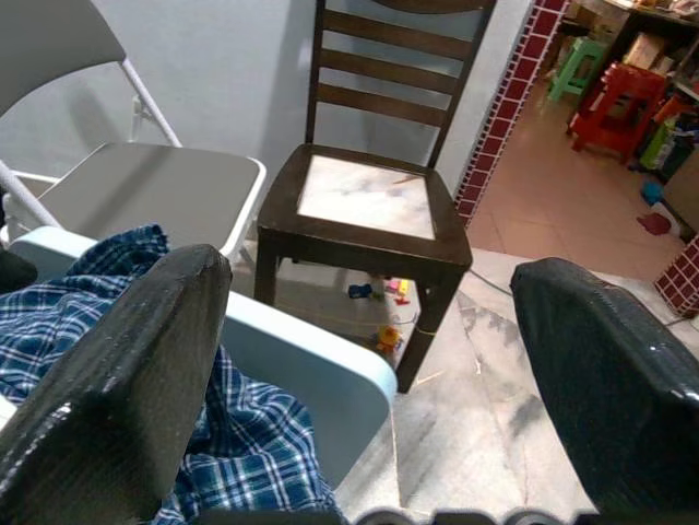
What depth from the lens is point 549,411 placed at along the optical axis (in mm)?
88

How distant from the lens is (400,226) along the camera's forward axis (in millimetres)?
897

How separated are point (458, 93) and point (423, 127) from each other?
6.13 inches

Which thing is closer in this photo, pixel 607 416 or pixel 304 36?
pixel 607 416

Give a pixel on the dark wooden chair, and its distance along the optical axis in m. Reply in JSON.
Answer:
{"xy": [371, 197], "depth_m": 0.963}

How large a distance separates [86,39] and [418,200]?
2.366ft

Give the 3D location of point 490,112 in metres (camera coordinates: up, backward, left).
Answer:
(0.372, -1.138, -0.366)

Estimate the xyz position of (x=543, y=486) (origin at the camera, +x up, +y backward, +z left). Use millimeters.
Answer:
(-510, -990, -437)

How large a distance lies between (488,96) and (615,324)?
116.8 centimetres

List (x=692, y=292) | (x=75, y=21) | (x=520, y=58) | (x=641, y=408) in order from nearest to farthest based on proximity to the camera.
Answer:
(x=641, y=408) → (x=75, y=21) → (x=520, y=58) → (x=692, y=292)

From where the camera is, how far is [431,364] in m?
1.20

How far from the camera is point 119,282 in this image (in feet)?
1.13

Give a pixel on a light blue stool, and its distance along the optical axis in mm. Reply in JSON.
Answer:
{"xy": [296, 348], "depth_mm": 358}

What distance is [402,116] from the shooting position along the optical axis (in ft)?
3.52

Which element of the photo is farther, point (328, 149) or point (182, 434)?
point (328, 149)

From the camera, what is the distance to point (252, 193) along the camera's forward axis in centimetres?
91.1

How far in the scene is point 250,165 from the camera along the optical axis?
0.98m

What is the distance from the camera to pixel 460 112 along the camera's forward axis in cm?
114.2

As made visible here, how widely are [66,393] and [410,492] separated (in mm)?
1008
